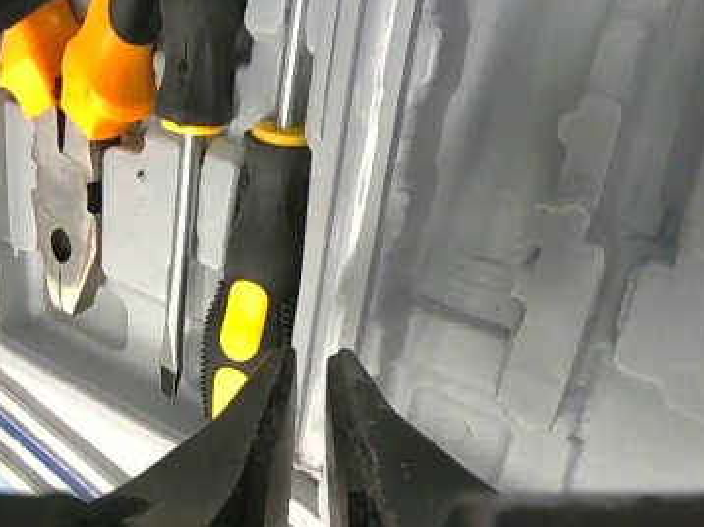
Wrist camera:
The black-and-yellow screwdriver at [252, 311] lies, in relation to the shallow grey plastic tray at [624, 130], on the left side of it in the image.
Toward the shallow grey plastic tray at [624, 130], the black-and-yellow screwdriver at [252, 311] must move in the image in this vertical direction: up.
